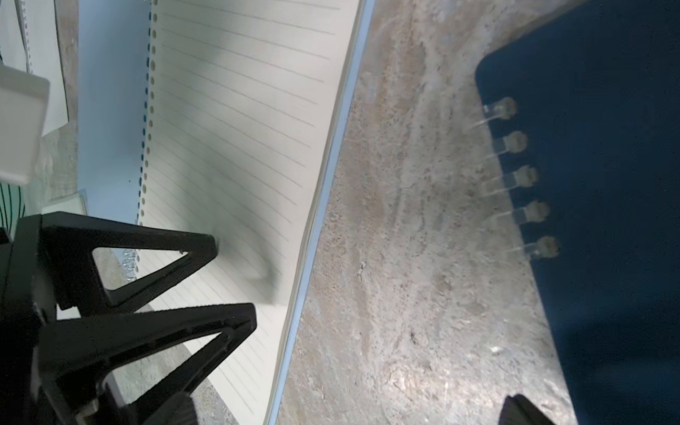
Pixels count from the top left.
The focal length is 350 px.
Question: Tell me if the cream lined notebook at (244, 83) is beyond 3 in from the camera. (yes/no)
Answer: yes

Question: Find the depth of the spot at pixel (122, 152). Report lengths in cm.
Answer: Looks like 30.1 cm.

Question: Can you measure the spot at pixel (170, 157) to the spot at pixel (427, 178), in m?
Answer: Close to 0.195 m.

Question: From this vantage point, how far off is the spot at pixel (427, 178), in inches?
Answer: Maybe 5.1 in.

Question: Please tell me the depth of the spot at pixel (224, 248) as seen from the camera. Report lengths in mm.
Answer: Roughly 216 mm.

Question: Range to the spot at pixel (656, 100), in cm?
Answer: It's 8.6 cm away.

